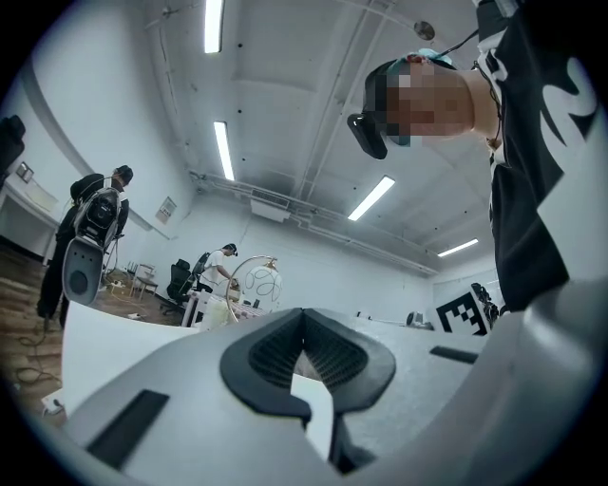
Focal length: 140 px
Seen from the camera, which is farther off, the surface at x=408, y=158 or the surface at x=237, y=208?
the surface at x=237, y=208
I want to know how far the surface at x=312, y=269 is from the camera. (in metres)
3.51 m
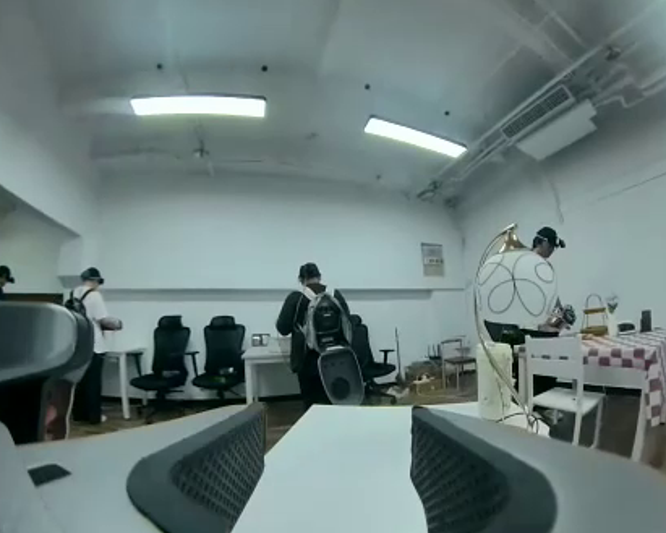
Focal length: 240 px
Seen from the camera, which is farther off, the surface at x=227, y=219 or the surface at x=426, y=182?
the surface at x=426, y=182
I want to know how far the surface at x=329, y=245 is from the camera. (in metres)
3.27 m
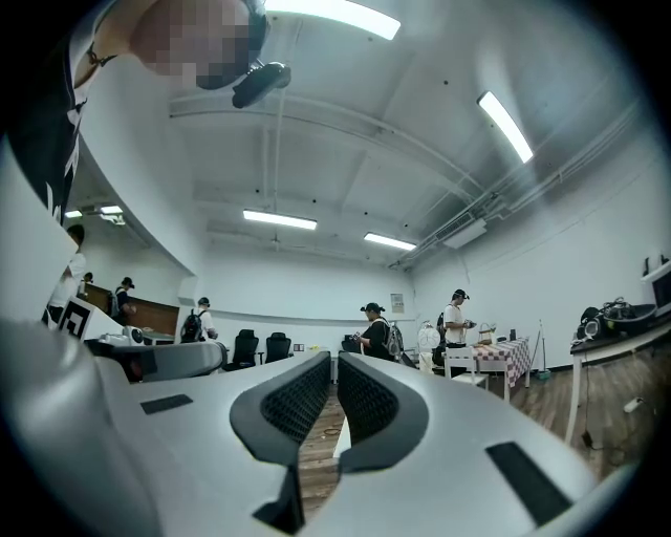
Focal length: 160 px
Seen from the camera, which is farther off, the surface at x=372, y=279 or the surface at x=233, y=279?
the surface at x=372, y=279
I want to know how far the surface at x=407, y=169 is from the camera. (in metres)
2.15 m
